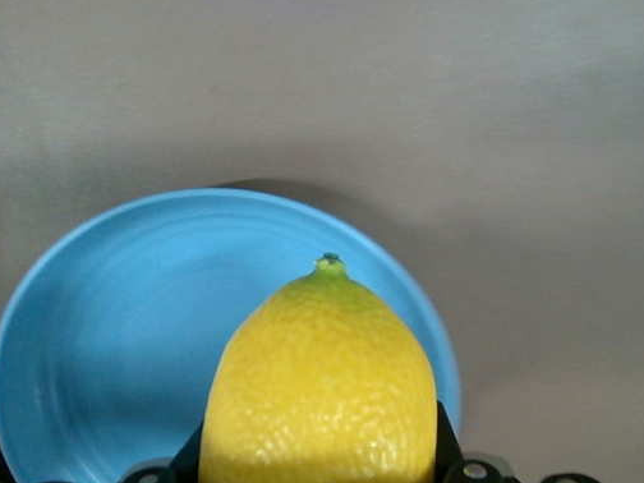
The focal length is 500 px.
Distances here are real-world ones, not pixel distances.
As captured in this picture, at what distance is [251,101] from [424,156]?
7.6 centimetres

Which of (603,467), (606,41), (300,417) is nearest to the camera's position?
(300,417)

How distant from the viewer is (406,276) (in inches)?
7.88

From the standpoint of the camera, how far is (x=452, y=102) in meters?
0.203

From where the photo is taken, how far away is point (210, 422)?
0.120 metres

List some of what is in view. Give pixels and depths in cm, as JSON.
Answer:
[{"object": "blue plate", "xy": [102, 330], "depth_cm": 22.0}, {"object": "lemon", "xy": [320, 412], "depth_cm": 10.6}]

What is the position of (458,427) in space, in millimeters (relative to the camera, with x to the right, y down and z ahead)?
(64, 87, 226)

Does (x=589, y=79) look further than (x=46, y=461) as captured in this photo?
No

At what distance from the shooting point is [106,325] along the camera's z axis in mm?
220

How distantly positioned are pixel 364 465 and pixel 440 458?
1.04 inches

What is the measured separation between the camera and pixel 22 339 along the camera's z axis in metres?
0.209

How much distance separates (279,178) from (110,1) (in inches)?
3.72

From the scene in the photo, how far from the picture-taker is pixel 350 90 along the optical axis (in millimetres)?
204

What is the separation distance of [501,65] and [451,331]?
0.392ft

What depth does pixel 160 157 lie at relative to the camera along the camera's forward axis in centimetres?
21.3

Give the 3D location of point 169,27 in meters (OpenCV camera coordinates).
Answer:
(-0.061, -0.085, 0.201)

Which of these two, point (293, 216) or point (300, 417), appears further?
point (293, 216)

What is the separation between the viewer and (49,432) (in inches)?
8.79
